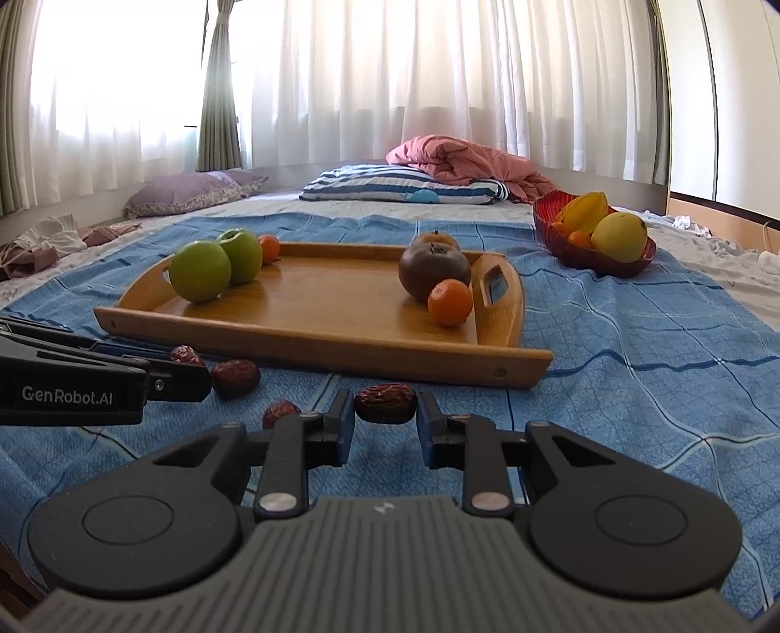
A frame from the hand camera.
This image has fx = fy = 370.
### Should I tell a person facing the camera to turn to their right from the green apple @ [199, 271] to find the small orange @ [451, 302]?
no

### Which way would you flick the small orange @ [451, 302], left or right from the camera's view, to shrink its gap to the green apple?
left

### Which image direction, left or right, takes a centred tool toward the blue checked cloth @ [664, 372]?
right

